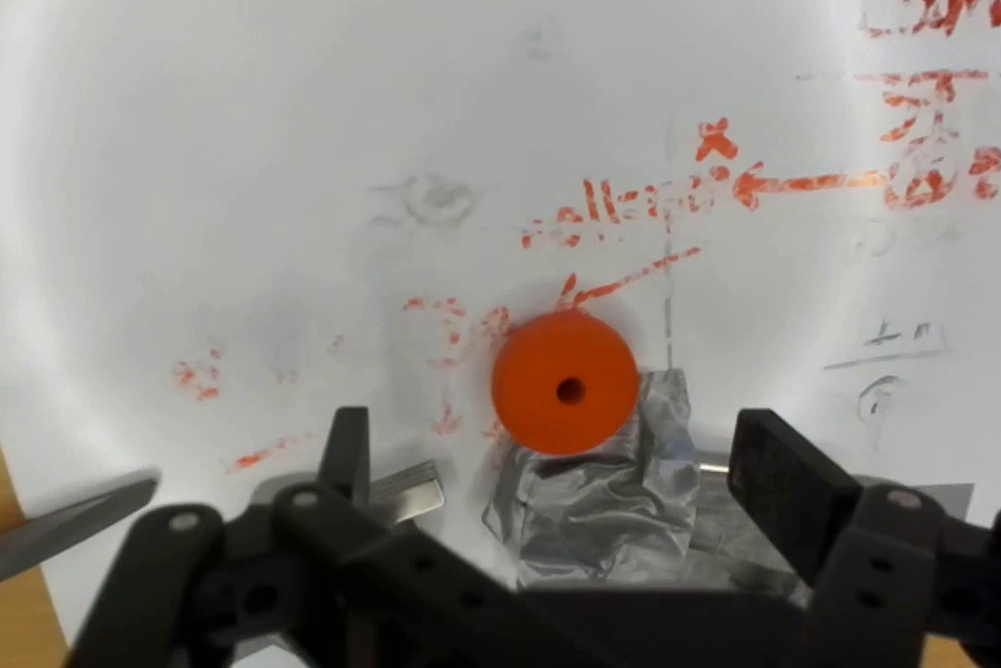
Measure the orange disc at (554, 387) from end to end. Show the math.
Physical span ≈ 3.7 cm
Endpoints: (498, 416), (629, 350)
Span in pixels = √((629 − 498)² + (416 − 350)²) = 147 px
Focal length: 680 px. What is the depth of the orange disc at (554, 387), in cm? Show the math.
Distance from the camera = focal length × physical span ÷ span in pixels = 680 × 3.7 ÷ 147 = 17.1 cm
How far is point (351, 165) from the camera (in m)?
0.16
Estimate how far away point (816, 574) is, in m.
0.13
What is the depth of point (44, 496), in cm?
19.1
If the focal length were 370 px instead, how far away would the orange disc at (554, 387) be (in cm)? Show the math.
Distance from the camera = focal length × physical span ÷ span in pixels = 370 × 3.7 ÷ 147 = 9.3 cm
